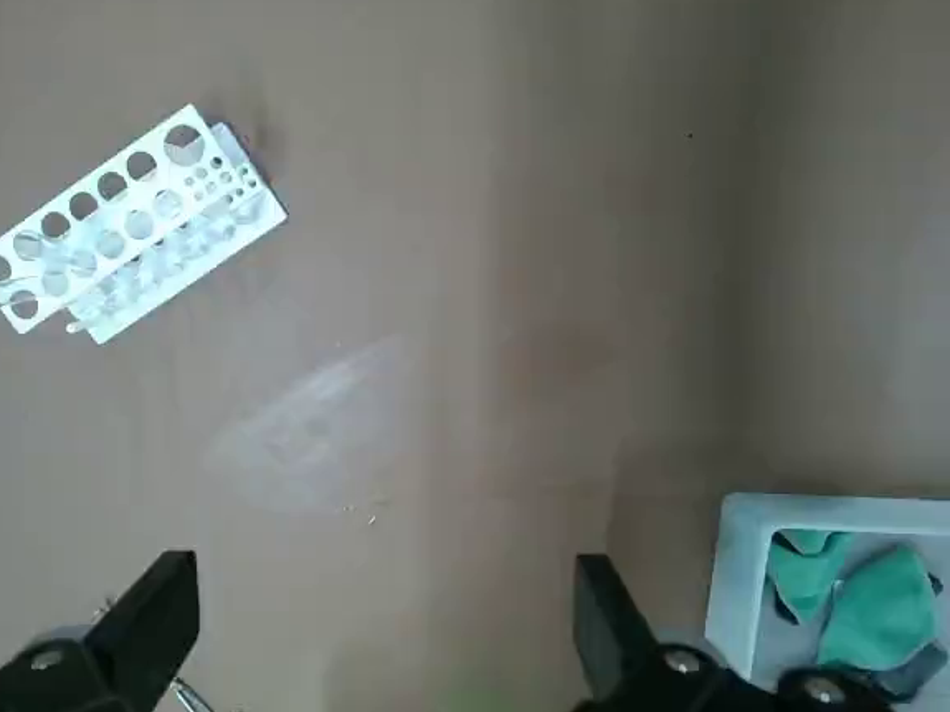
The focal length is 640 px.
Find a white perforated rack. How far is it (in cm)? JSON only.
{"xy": [177, 202], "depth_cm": 49.4}
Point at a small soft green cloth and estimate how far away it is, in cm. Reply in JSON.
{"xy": [805, 577], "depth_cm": 62.3}
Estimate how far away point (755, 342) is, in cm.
62.0
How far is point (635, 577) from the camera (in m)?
0.667
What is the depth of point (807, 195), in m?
0.592
